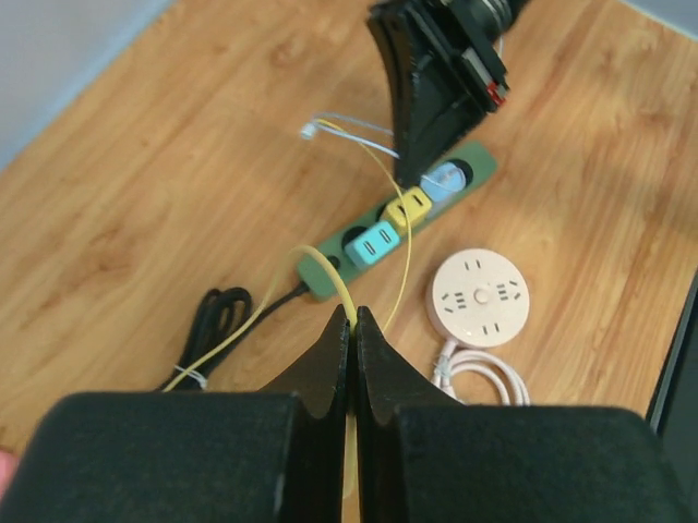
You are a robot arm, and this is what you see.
If I flick the green socket strip sideways toward whichever left-or-right border of the image is farthest, does it go left or right?
A: right
B: left
B
Moving sideways at a steady speed, the green socket strip would exit the picture slowest by heading which way, left or right?
A: left
B: right
A
If the image is covered over from the bottom upward, is the light blue plug at x=376, y=240 hidden before the green socket strip?
A: no
B: yes
B
